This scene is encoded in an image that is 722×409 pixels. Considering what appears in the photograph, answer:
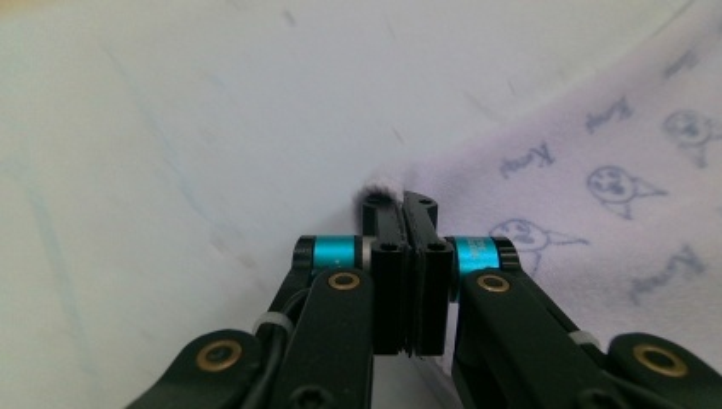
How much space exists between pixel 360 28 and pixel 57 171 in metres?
0.164

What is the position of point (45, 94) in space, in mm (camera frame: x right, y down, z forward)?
(-157, -55, 183)

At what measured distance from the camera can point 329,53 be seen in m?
0.197

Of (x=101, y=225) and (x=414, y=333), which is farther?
(x=101, y=225)

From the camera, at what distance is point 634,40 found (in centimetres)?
20.3

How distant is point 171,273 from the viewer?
139 mm

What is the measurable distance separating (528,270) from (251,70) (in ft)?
0.529

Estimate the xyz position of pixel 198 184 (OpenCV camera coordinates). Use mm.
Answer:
(-70, -8, 158)

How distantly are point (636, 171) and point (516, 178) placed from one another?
2.13 inches

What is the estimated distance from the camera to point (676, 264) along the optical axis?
14.2 cm

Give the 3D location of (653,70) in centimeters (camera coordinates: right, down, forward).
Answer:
(15.3, -7.0, 19.2)

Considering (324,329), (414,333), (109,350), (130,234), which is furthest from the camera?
(130,234)

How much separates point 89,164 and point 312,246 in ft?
0.441

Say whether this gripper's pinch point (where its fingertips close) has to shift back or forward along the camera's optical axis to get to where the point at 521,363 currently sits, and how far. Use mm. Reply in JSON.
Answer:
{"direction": "back", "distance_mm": 60}

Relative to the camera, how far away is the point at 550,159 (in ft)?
0.541

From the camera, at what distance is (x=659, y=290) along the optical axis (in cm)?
13.7

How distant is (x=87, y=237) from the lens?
0.480ft

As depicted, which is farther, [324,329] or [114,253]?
[114,253]

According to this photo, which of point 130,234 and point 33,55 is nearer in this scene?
point 130,234

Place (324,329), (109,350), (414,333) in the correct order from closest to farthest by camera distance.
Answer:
(324,329) → (414,333) → (109,350)

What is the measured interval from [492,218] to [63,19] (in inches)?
10.12

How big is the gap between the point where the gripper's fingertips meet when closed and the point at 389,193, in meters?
0.035

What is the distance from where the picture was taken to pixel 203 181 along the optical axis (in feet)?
0.521

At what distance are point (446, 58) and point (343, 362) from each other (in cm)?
18.0

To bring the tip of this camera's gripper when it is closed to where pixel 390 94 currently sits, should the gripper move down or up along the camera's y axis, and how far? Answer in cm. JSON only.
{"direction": "up", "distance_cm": 6.2}

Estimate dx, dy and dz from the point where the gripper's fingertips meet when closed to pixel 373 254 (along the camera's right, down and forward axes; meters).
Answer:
(-0.007, 0.004, -0.030)

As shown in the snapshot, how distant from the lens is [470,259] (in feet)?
0.278
